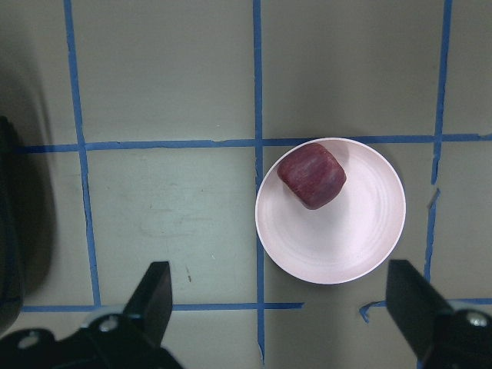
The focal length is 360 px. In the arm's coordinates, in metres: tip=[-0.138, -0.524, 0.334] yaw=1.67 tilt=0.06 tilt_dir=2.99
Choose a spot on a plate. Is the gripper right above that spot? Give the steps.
Plate: at (334, 244)
Where the gripper would land: (263, 177)
Gap right in the picture ≈ 0.098 m
Gap up in the picture ≈ -0.098 m
Picture right, in the arm's axes = (cos(yaw), sin(yaw)) = (cos(1.67), sin(1.67)) = (-0.099, 0.995)
Picture up, in the arm's axes = (-sin(yaw), cos(yaw)) = (-0.995, -0.099)
Move = gap right × picture right + gap up × picture up = 0.098 × (-0.099, 0.995) + (-0.098) × (-0.995, -0.099) = (0.088, 0.107) m
Goal = tip + move = (-0.138, -0.524) + (0.088, 0.107) = (-0.050, -0.417) m
Distance to move = √(0.088² + 0.107²) = 0.139 m
Lined up (within 0.02 m)? 0.139 ≥ 0.02, so no
